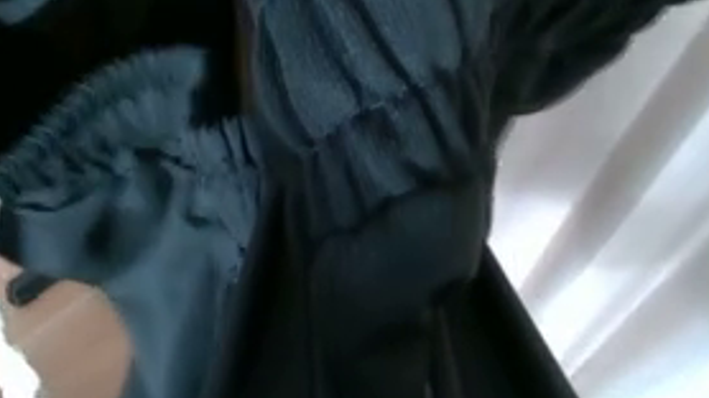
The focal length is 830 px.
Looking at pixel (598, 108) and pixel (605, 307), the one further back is pixel (605, 307).
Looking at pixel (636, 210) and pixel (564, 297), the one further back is pixel (564, 297).
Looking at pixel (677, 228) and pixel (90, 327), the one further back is pixel (90, 327).
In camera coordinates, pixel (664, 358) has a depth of 1.025 metres.
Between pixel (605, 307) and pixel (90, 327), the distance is 0.701 metres.
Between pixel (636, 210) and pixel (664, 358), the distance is 0.213 metres.
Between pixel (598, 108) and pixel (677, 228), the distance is 0.160 metres.
